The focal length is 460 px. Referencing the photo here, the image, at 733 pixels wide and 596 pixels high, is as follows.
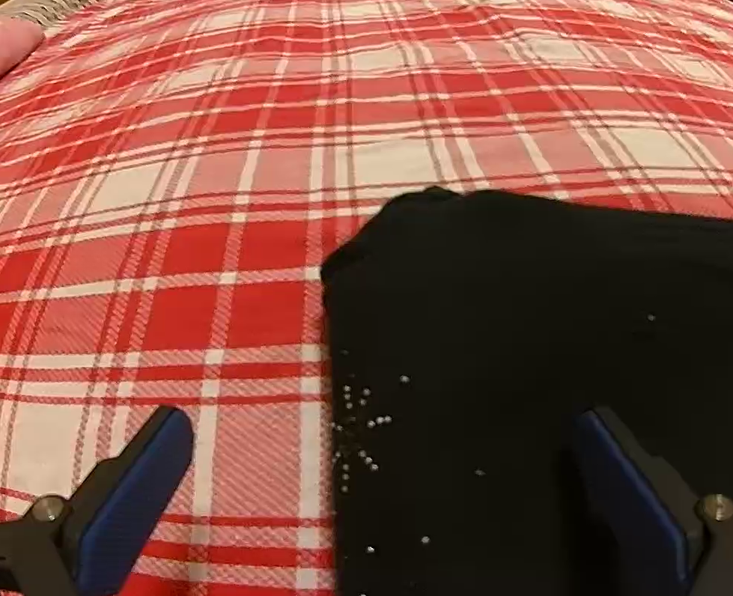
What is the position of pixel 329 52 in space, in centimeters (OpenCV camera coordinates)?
(-3.6, -22.8, 38.3)

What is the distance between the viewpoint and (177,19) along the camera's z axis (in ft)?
1.711

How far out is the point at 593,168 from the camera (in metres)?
0.234

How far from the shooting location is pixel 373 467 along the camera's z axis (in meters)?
0.117

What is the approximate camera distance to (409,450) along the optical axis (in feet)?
0.383

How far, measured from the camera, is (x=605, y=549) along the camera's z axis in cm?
8.9

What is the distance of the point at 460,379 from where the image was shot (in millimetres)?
126

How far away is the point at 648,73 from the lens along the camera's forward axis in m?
0.316

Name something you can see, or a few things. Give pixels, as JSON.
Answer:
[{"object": "black pants", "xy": [620, 332]}]

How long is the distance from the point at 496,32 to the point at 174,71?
0.321m

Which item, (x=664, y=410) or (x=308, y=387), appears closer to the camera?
(x=664, y=410)

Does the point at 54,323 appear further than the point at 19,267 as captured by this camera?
No

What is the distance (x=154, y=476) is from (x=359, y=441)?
5.6cm

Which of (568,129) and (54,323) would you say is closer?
(54,323)

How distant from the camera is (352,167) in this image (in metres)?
0.256

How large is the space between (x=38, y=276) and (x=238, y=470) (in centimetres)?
17.4

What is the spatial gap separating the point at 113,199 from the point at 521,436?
0.857ft

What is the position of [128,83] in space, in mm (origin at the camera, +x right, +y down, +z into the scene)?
(-249, -219, 392)
